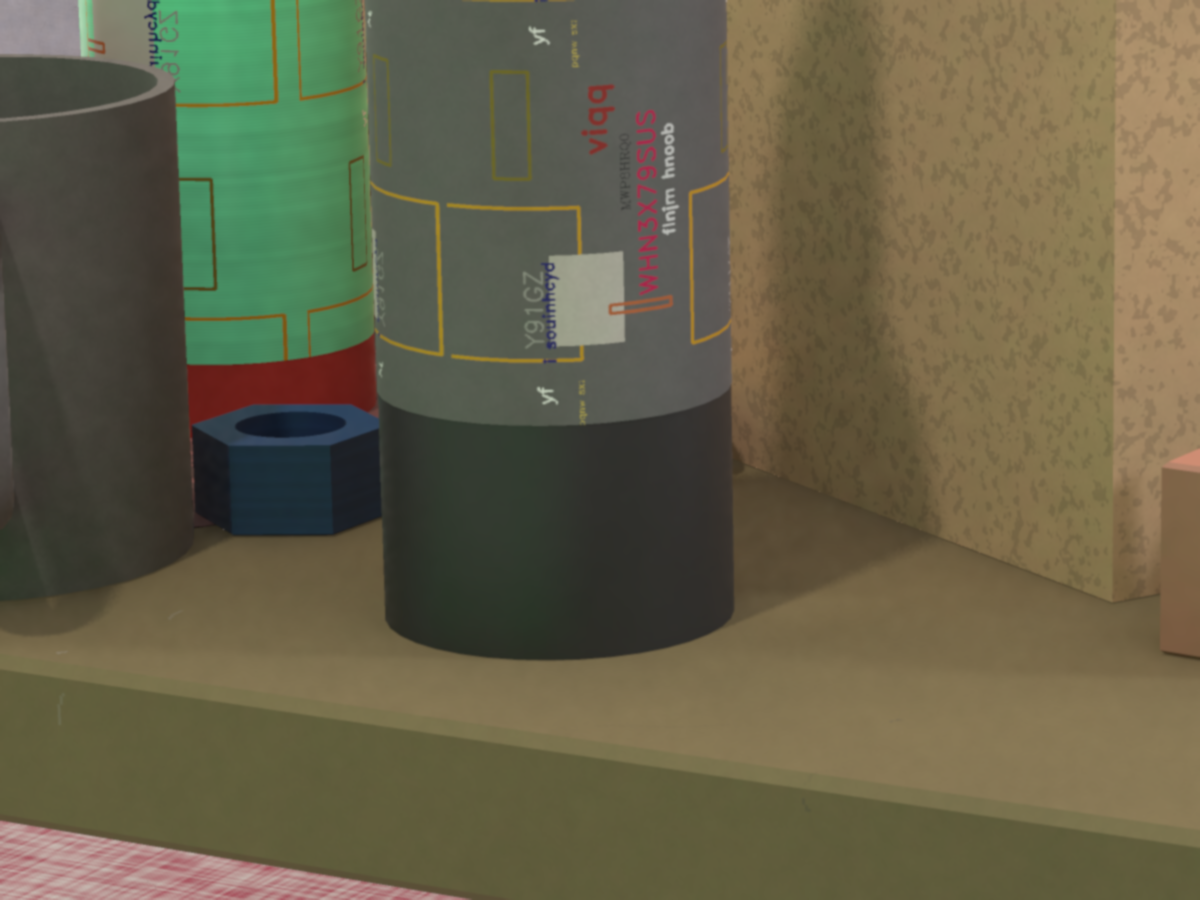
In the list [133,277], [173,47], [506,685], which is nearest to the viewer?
[506,685]

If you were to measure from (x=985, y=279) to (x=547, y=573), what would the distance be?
104 mm

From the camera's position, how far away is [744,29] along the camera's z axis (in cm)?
88.6

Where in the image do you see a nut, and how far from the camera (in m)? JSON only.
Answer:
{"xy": [288, 469], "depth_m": 0.859}

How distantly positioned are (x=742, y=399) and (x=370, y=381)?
0.09m

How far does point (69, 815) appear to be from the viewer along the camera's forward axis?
0.79 m

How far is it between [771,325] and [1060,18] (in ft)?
0.38

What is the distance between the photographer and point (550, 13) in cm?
75.6

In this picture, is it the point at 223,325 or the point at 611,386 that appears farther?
the point at 223,325

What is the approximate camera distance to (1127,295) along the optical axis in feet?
2.61

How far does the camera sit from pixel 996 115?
0.82m

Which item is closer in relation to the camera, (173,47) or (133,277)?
(133,277)

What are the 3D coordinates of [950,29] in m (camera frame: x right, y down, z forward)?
(0.061, -0.074, 0.827)

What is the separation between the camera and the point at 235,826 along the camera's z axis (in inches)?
30.46

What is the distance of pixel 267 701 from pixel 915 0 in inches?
6.95

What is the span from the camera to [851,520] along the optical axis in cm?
86.6

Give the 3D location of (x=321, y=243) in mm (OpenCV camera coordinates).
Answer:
(-55, -41, 935)

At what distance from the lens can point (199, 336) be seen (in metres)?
0.93
